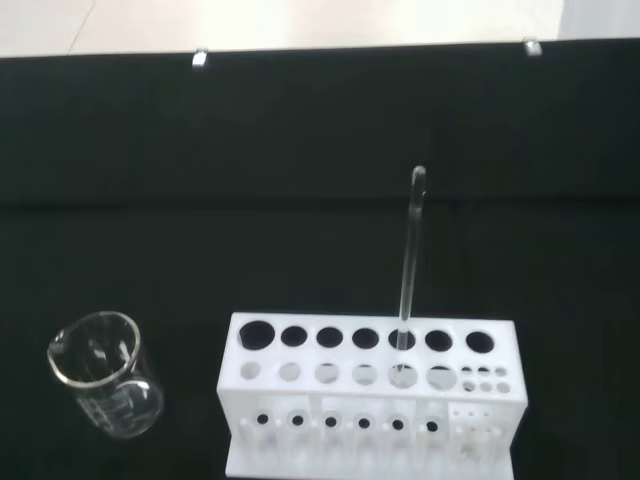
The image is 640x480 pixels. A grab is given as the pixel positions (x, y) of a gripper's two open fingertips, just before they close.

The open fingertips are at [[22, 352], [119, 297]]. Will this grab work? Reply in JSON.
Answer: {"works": false, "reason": "misses"}

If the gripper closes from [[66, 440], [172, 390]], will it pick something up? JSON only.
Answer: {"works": false, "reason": "slips"}

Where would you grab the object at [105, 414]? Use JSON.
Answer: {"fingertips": [[51, 397], [157, 338]]}

